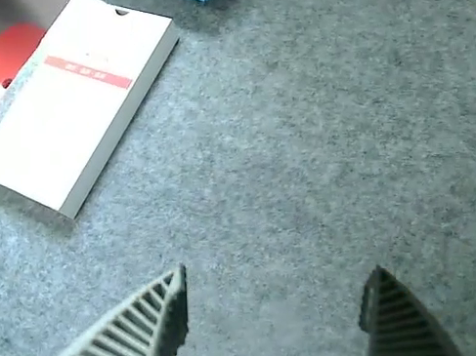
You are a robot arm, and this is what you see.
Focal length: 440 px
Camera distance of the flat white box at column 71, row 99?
It's about 36.2 cm away.
